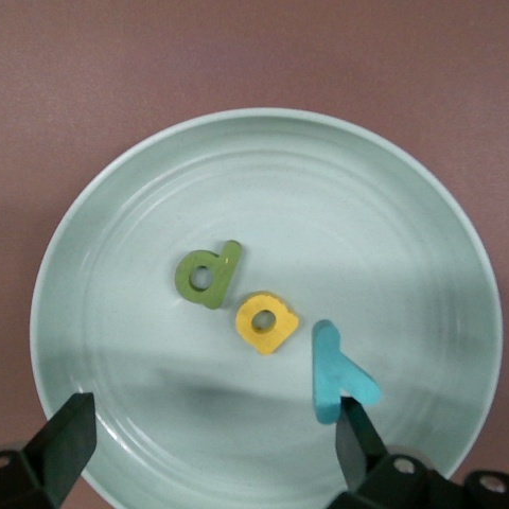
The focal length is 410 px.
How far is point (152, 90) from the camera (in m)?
0.184
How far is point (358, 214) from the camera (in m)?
0.184
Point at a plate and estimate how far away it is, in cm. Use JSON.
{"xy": [346, 228], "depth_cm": 18.6}
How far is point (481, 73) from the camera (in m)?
0.178
